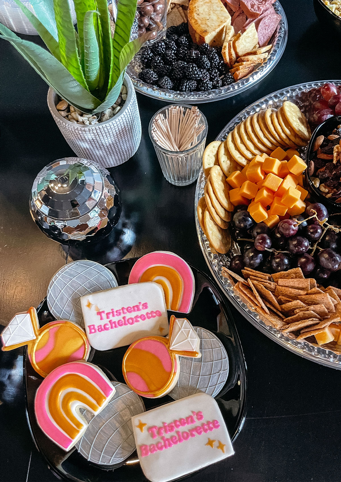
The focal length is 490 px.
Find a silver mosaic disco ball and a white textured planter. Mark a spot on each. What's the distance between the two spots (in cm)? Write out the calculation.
Silver mosaic disco ball: pixel (75, 201), depth ≈ 56.4 cm
White textured planter: pixel (104, 133), depth ≈ 59.2 cm
Difference in the image plane ≈ 9.0 cm
Depth difference = 59.2 − 56.4 = 2.8 cm
Straight-line distance = √(difference in the image plane² + depth difference²) = √(9.0² + 2.8²) = 9.4 cm
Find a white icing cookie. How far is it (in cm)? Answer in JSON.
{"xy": [124, 314], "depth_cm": 56.2}
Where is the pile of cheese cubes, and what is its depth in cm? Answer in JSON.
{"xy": [270, 186], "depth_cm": 57.3}
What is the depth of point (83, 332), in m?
0.558
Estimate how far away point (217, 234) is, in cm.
59.3
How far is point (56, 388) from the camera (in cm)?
53.4
